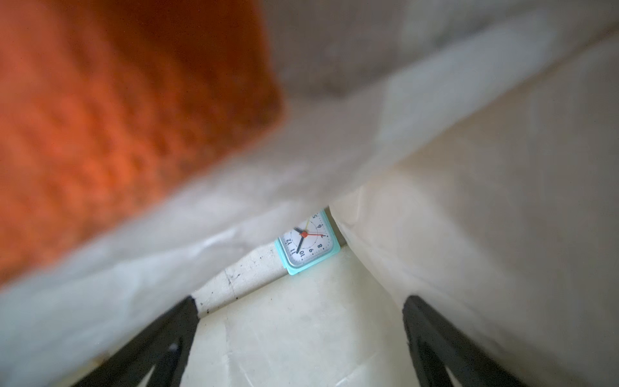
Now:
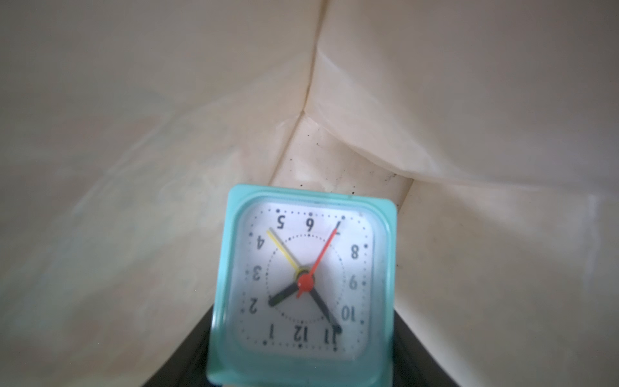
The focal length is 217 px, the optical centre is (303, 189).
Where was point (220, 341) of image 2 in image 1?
moved
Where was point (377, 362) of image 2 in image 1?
moved
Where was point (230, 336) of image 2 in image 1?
moved
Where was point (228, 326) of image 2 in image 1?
moved
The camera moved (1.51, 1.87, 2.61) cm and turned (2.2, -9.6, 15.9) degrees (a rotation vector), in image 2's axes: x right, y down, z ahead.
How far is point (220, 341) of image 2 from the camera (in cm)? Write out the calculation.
In image 1: it moved, so can't triangulate
Depth ≈ 7.1 cm
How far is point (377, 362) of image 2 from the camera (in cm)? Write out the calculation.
In image 1: it moved, so can't triangulate
Depth ≈ 7.1 cm
